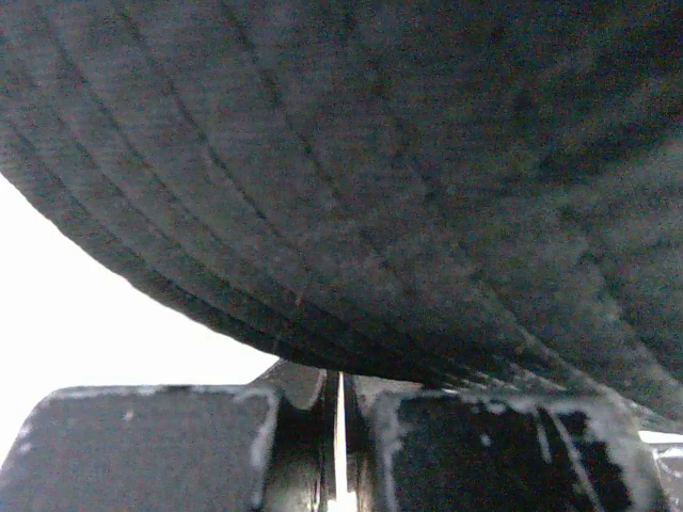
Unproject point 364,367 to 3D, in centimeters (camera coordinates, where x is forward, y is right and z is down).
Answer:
(7.8, 0.3, 2.1)

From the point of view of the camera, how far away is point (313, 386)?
3.12 inches

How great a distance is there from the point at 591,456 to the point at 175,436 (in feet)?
0.104

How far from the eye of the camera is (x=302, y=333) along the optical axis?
76 mm

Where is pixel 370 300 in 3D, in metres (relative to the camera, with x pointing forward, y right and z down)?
(0.066, 0.004, 0.007)

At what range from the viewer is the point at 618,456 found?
3.1 centimetres

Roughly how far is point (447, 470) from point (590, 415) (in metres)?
0.012

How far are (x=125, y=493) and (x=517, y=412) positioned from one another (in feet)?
0.099

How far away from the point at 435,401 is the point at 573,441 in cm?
1.1

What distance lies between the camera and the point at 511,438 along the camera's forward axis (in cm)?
3.2

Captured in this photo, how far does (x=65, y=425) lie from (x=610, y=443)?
4.3cm

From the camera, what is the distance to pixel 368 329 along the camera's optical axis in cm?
7.1

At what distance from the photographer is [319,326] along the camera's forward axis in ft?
0.242

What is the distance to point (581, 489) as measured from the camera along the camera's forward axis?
0.097ft

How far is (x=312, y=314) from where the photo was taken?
7.2 cm

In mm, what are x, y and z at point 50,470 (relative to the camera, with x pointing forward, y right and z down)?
(30, -22, 16)

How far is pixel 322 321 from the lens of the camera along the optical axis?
0.238 feet

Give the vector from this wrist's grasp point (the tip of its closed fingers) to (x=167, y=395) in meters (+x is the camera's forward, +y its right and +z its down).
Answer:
(-0.115, -0.013, -0.008)

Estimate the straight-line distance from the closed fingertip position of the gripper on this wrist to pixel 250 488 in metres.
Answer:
0.115
